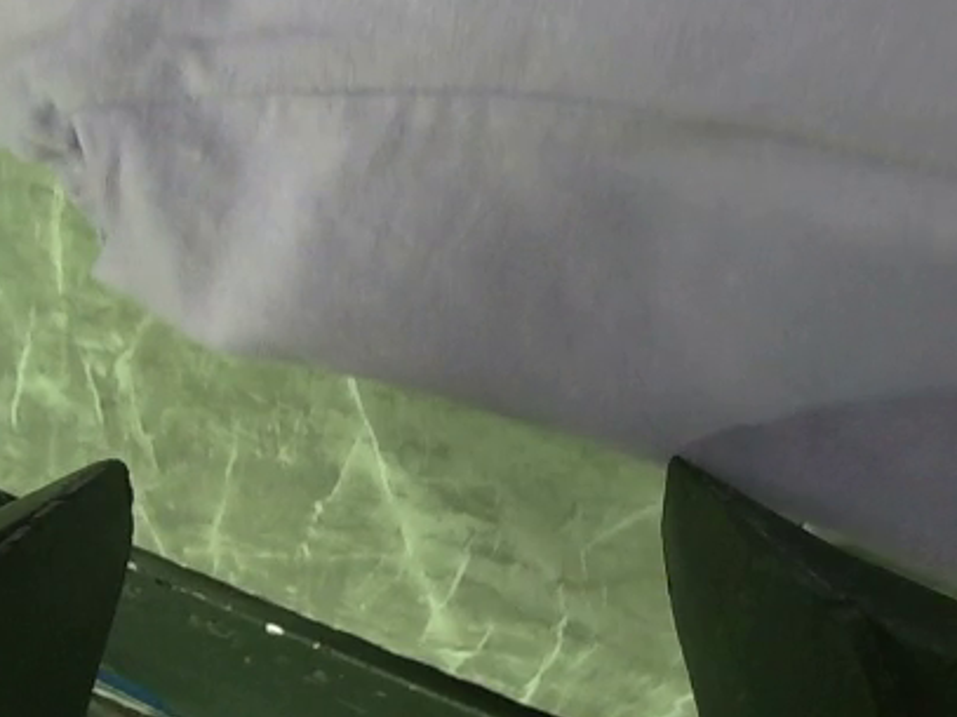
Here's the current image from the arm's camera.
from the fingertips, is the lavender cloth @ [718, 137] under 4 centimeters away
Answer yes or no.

No.

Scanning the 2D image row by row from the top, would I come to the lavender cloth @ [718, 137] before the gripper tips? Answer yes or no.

Yes.

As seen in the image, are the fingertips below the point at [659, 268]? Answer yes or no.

Yes.

